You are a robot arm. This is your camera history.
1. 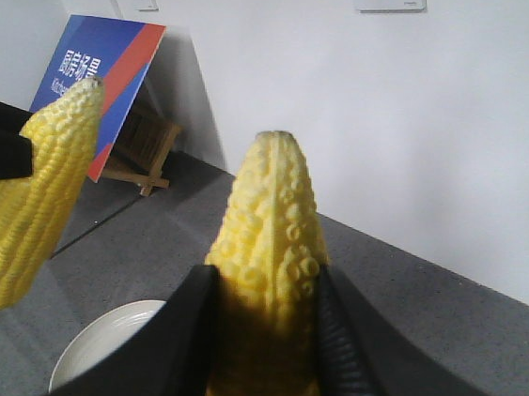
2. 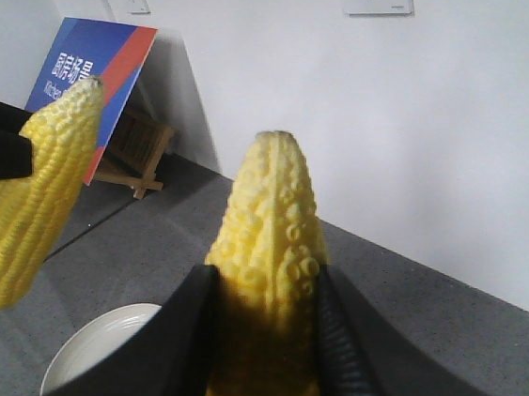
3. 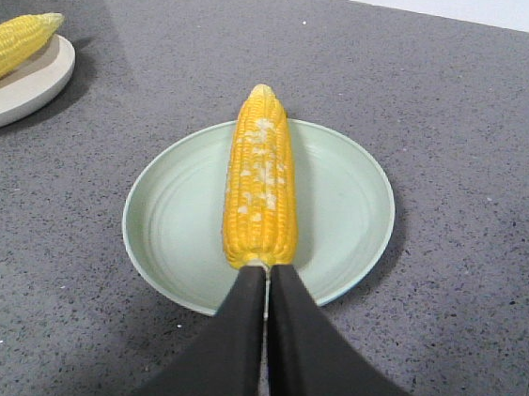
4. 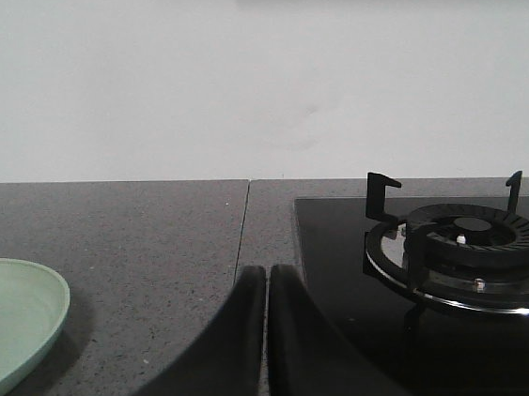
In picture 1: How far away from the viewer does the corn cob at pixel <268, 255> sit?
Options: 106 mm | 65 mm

106 mm

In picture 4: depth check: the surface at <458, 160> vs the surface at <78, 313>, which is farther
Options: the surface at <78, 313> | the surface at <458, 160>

the surface at <458, 160>

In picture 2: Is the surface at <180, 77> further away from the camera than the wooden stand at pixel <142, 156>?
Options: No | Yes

No

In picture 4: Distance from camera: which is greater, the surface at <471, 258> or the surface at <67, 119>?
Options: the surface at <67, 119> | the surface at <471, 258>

the surface at <67, 119>

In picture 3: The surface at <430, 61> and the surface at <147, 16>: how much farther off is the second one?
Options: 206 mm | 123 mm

123 mm

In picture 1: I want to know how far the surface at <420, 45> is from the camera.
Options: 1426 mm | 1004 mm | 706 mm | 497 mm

497 mm

